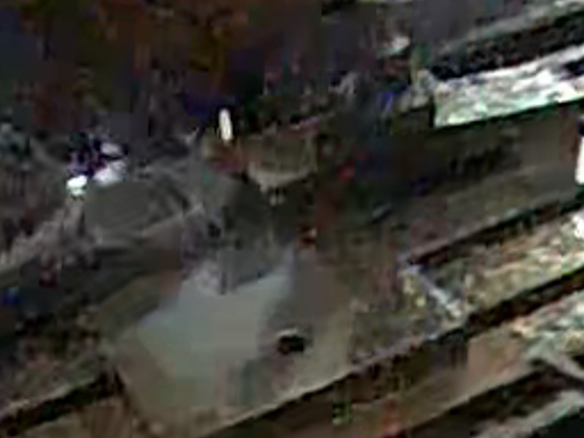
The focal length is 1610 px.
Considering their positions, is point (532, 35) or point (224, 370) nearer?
point (224, 370)

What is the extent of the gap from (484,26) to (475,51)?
1.7cm

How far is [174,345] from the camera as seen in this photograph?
63.7 centimetres

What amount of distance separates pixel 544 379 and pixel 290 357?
10.1 cm

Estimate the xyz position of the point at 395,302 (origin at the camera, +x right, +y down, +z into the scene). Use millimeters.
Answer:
(43, 35, 669)

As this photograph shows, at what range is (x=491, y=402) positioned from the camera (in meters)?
0.629

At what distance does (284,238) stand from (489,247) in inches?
3.73

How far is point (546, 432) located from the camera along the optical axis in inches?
24.39

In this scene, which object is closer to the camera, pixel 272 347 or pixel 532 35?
pixel 272 347

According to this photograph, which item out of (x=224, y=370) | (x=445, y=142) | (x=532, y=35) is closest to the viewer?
(x=224, y=370)

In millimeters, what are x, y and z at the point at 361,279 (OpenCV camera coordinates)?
(29, 25, 674)

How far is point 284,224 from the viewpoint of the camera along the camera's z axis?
2.228 feet

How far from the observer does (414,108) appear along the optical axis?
28.29 inches

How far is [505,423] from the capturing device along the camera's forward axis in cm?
62.2

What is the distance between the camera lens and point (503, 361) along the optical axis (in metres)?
0.642

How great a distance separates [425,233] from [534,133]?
0.084 m

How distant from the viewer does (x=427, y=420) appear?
2.053 ft

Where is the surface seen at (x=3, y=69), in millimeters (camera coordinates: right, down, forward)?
(-141, -74, 817)

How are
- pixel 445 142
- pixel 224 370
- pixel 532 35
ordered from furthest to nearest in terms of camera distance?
pixel 532 35, pixel 445 142, pixel 224 370

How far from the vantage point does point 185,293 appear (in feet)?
2.152

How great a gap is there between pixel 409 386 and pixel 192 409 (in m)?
0.085

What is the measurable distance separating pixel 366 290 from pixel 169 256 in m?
0.081
